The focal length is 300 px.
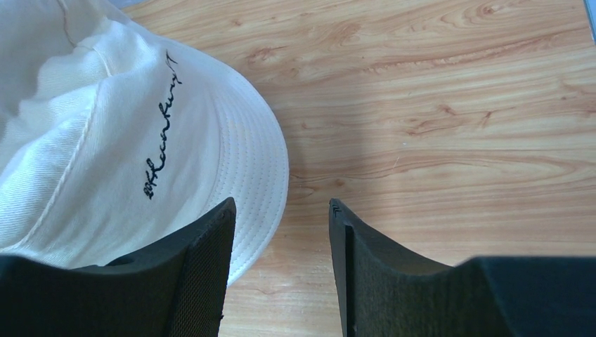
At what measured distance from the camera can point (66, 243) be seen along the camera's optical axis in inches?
5.76

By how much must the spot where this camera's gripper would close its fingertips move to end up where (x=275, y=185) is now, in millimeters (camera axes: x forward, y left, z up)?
(106, 10, 4)

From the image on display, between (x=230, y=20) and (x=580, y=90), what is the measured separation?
16.74 inches

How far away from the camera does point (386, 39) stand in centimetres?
36.3

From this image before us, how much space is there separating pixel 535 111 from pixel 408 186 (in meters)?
0.145

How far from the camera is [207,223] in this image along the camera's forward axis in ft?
0.353

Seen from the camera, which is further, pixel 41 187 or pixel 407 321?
pixel 41 187

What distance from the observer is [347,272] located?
9.4 centimetres

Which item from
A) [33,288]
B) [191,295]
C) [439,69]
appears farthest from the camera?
[439,69]

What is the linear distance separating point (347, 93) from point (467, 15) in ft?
0.523

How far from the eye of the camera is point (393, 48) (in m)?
0.359

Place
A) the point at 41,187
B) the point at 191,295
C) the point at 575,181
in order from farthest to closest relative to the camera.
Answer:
1. the point at 575,181
2. the point at 41,187
3. the point at 191,295

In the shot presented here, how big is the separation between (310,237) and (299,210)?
3.3 cm

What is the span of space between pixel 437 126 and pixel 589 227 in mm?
159

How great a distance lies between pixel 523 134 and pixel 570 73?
0.076 metres

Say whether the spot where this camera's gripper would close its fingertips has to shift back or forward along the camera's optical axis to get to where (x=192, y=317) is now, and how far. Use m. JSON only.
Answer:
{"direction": "back", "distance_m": 0.066}

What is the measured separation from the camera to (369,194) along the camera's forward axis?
333mm

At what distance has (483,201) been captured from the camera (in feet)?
0.981

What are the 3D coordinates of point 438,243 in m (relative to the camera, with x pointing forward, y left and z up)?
(0.303, -0.145, -0.077)

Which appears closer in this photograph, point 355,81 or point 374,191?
point 374,191

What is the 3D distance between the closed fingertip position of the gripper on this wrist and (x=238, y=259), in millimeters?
102

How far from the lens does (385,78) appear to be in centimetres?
35.4

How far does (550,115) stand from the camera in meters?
0.297

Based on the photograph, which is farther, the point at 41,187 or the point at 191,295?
the point at 41,187

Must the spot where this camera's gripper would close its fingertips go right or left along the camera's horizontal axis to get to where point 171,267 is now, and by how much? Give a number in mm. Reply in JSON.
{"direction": "left", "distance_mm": 23}

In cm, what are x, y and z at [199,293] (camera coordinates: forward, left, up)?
(8.9, 2.8, -3.8)

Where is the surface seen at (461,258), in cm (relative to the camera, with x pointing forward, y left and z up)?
(29.5, -16.3, -9.0)
